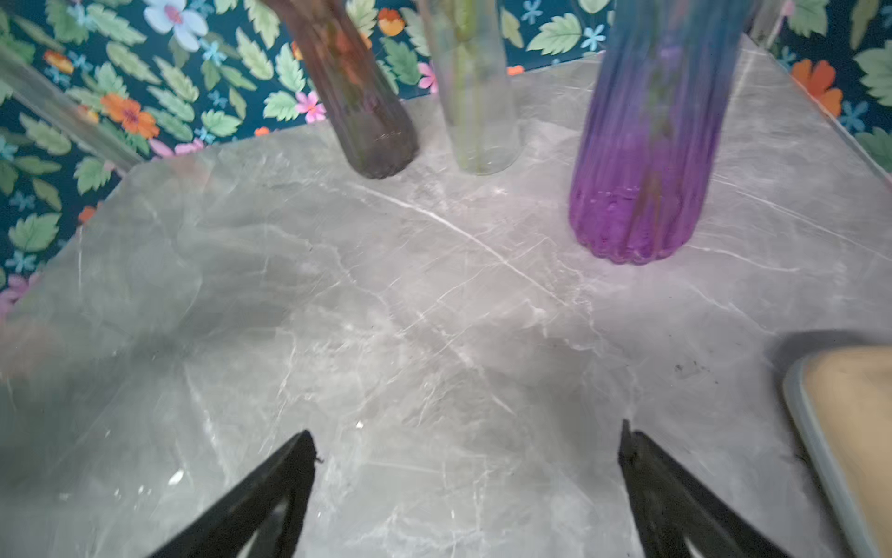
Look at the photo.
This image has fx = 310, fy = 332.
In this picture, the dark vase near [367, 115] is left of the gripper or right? left
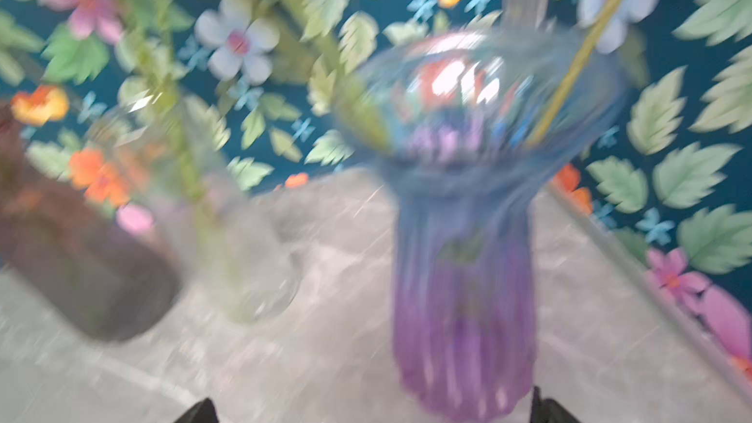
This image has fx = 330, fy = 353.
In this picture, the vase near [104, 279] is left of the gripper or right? left
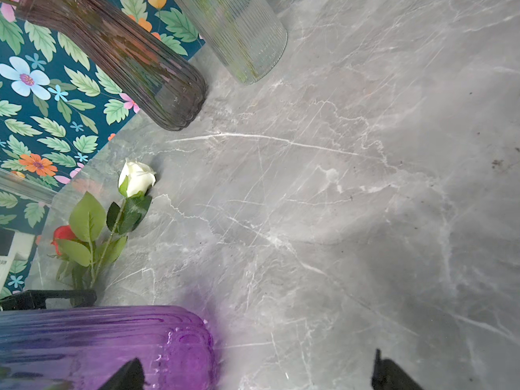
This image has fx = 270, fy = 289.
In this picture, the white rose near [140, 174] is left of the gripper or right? left
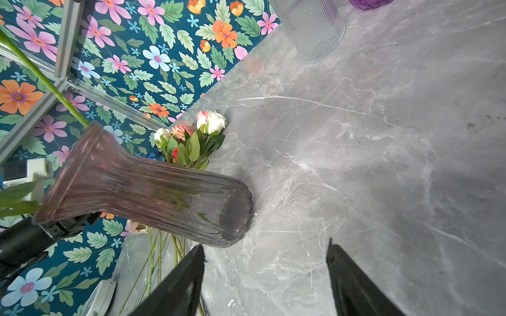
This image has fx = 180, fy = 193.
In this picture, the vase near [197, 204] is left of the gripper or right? left
